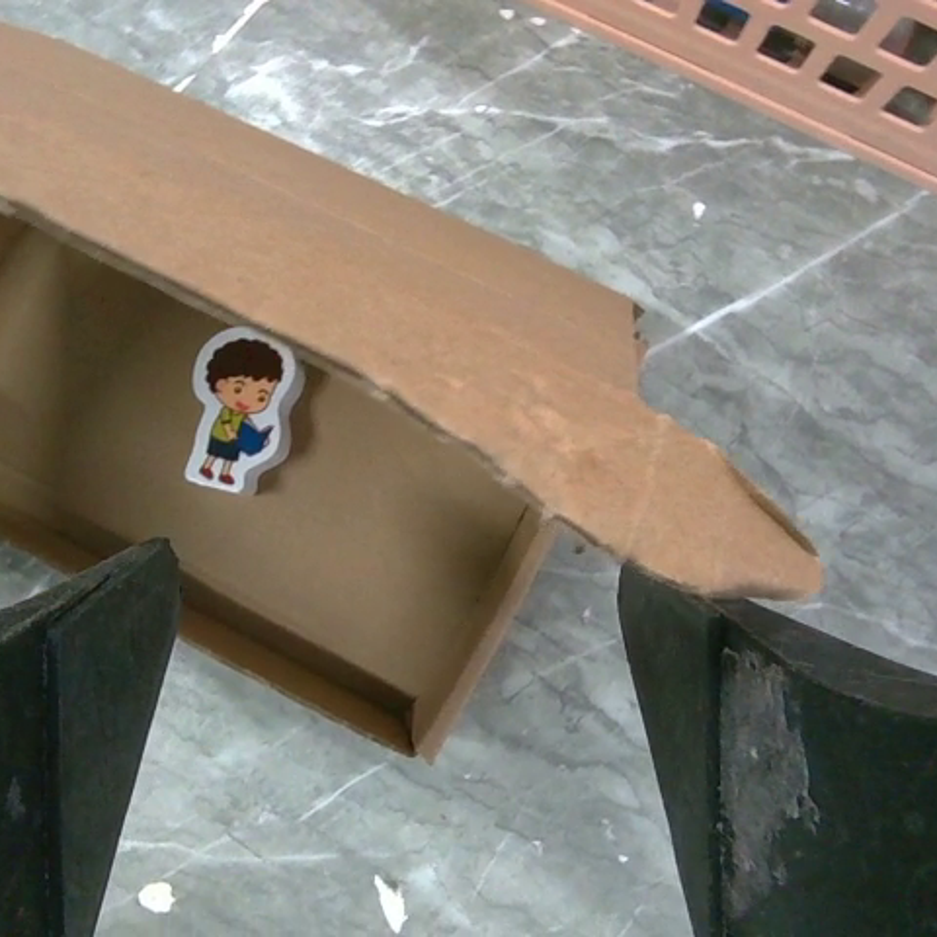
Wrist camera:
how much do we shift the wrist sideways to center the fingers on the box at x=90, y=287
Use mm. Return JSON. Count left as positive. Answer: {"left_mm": 108}
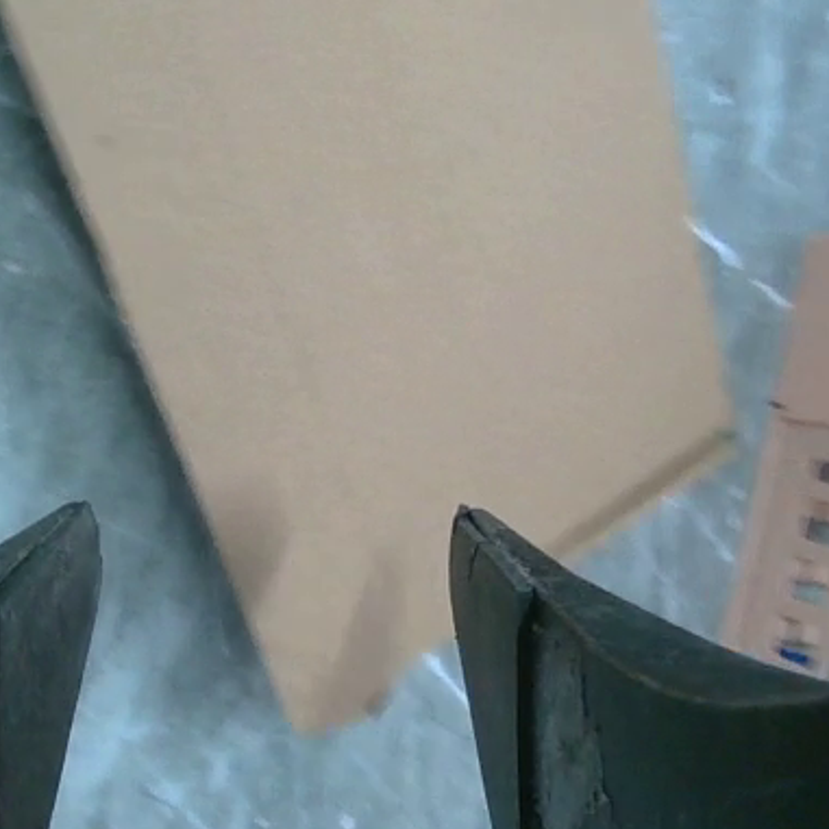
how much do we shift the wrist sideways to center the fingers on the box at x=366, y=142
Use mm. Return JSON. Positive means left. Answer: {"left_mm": -16}
